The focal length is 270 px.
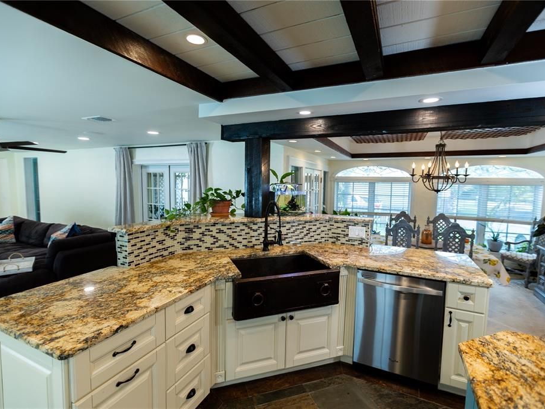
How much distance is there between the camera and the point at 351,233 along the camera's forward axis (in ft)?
8.60

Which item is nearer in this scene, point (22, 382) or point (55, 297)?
point (22, 382)

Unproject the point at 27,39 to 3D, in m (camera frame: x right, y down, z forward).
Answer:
(-1.16, -0.78, 1.29)

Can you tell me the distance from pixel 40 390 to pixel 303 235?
2.10 m

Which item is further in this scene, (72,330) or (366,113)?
(366,113)

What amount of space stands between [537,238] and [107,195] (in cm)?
799

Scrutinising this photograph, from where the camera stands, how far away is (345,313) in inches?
85.3

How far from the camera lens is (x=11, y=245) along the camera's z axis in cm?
447

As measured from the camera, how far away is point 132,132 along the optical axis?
3.73 m

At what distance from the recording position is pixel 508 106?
5.86 ft

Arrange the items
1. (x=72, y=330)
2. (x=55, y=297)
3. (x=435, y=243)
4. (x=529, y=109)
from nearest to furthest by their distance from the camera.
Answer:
1. (x=72, y=330)
2. (x=55, y=297)
3. (x=529, y=109)
4. (x=435, y=243)

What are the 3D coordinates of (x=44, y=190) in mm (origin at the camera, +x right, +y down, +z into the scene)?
(-5234, -323, 6242)

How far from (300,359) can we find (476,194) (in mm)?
5470

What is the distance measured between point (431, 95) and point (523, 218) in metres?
5.22

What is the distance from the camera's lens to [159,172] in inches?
208

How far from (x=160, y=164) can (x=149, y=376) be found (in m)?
4.38

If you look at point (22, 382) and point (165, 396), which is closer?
point (22, 382)

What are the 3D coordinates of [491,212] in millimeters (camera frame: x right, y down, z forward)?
(4444, 165, 5382)

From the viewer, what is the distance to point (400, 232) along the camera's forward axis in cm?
407

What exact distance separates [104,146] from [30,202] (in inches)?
121

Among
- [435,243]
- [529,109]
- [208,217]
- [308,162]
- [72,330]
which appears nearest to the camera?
[72,330]

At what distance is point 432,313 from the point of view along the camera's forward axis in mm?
1886

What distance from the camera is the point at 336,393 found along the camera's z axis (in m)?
1.93
